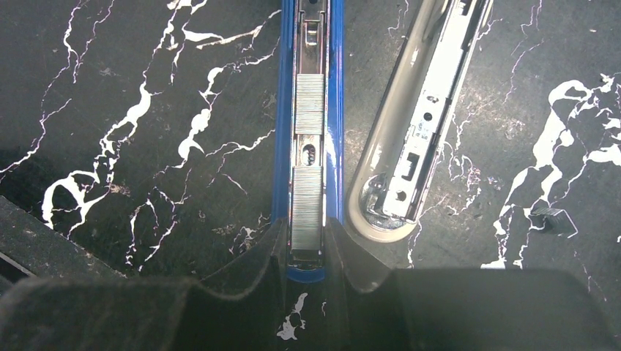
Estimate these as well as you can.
Prompt: What is the distance between the camera and the spot at pixel x=406, y=225?
Response: Estimated at 6.4 in.

Prompt: i need the depth for the spot at pixel x=169, y=230
Response: Depth: 6.5 in.

Prompt: quick q: the spot at pixel x=573, y=157 under 5 in from the cam?
Response: No.

Prompt: For this image, determine the depth of the spot at pixel x=321, y=229.
Response: 5.4 in.

Prompt: The spot at pixel x=387, y=83 — depth?
Response: It's about 6.6 in away.

Prompt: How far from the camera would you say the spot at pixel x=411, y=239 is?
Response: The spot at pixel x=411, y=239 sits about 6.5 in away.

